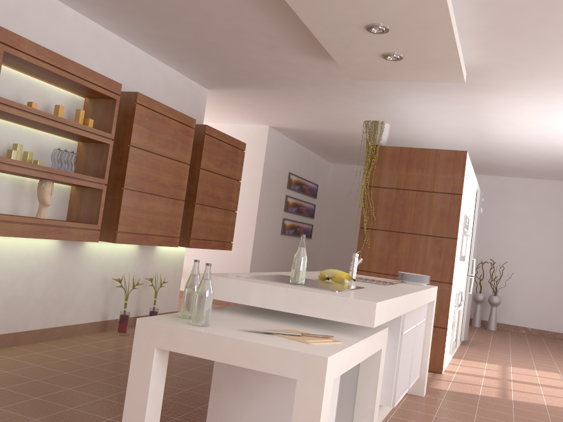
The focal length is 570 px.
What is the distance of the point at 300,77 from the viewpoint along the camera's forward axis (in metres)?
5.26

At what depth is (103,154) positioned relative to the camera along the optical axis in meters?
4.26

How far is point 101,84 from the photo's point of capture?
4090mm

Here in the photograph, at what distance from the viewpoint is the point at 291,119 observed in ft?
23.4

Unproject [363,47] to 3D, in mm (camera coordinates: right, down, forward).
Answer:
(558, -1109, 3848)

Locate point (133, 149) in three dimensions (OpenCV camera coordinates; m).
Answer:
(-1.17, -0.49, 4.50)

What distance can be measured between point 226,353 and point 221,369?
1.85 ft

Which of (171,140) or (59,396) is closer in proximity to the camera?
(59,396)

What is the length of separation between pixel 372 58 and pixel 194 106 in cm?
248

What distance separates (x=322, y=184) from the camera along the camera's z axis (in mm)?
10150

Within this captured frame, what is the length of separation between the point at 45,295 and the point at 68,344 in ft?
1.34

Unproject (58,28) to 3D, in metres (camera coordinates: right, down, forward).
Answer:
(-1.62, -1.33, 4.15)

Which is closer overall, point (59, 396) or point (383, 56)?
point (59, 396)

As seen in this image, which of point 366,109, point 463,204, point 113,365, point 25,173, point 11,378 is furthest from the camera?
point 366,109

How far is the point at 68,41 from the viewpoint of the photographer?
4.25 m

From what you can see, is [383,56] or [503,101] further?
[503,101]

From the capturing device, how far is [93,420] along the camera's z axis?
2.81 meters

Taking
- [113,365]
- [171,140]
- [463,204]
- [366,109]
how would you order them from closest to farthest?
[113,365] < [171,140] < [463,204] < [366,109]

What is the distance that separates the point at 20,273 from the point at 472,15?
3.49 m

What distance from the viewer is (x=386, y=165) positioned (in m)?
5.35

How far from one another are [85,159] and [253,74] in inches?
72.3

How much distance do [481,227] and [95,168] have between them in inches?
277

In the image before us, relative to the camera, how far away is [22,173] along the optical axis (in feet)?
11.6
